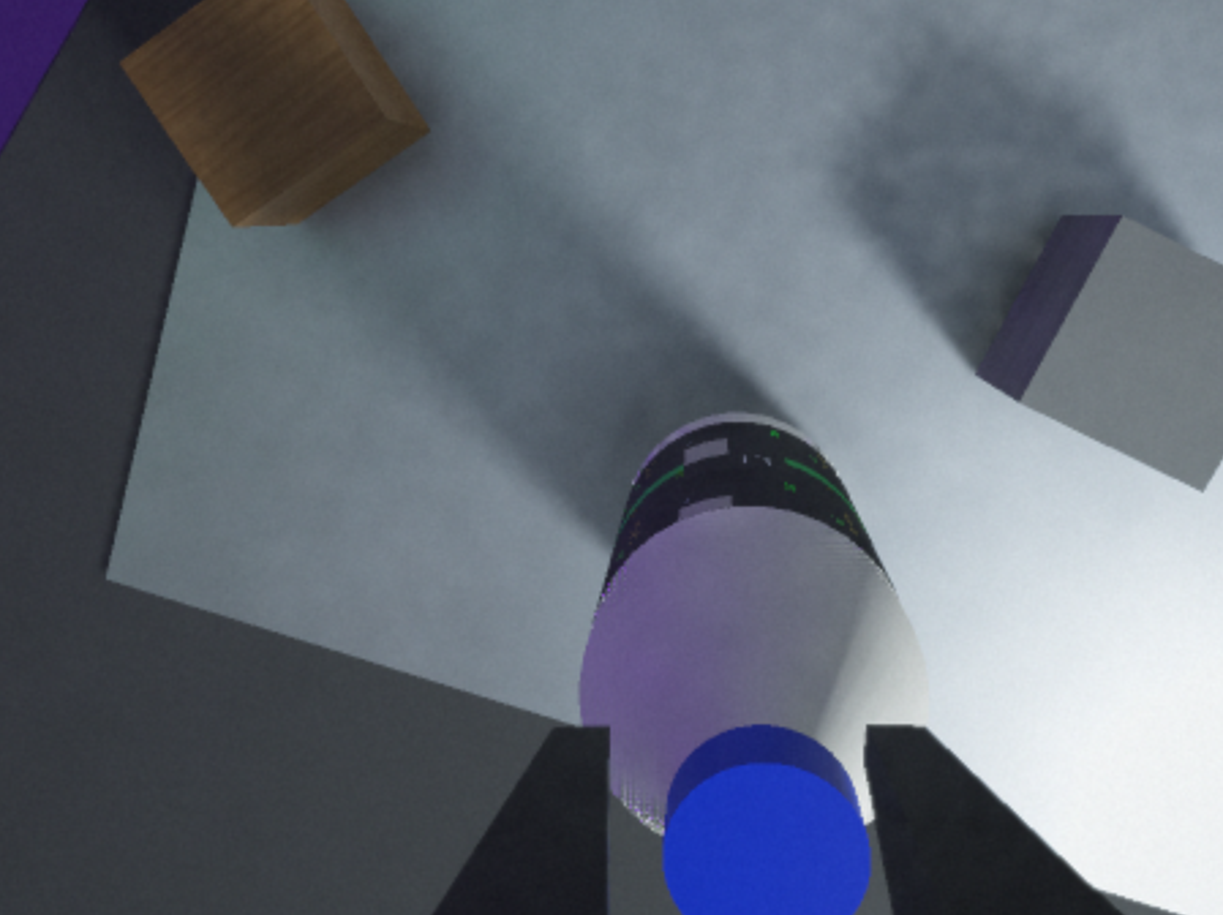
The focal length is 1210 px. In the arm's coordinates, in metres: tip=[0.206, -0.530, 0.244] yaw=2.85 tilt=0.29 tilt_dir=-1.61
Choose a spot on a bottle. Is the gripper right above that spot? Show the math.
Bottle: pixel (750, 673)
Spot straight below the gripper: (718, 363)
Error right in the picture ≈ 0.005 m
Error up in the picture ≈ -0.031 m
Picture right, in the arm's axes = (cos(yaw), sin(yaw)) = (cos(2.85), sin(2.85)) = (-0.958, 0.287)
Picture up, in the arm's axes = (-sin(yaw), cos(yaw)) = (-0.287, -0.958)
Move = error right × picture right + error up × picture up = 0.005 × (-0.958, 0.287) + (-0.031) × (-0.287, -0.958) = (0.004, 0.031) m
Target = tip + move = (0.206, -0.530) + (0.004, 0.031) = (0.210, -0.499) m
Distance to move = √(0.004² + 0.031²) = 0.031 m
Lined up (within 0.02 m)? 0.031 ≥ 0.02, so no
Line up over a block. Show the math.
Block: pixel (1142, 344)
Spot straight below the gripper: (718, 363)
Error right in the picture ≈ 0.104 m
Error up in the picture ≈ 0.012 m
Picture right, in the arm's axes = (cos(yaw), sin(yaw)) = (cos(2.85), sin(2.85)) = (-0.958, 0.287)
Picture up, in the arm's axes = (-sin(yaw), cos(yaw)) = (-0.287, -0.958)
Move = error right × picture right + error up × picture up = 0.104 × (-0.958, 0.287) + 0.012 × (-0.287, -0.958) = (-0.103, 0.018) m
Target = tip + move = (0.206, -0.530) + (-0.103, 0.018) = (0.103, -0.512) m
Distance to move = √((-0.103)² + 0.018²) = 0.105 m
Lined up before moving (within 0.02 m)? 0.105 ≥ 0.02, so no
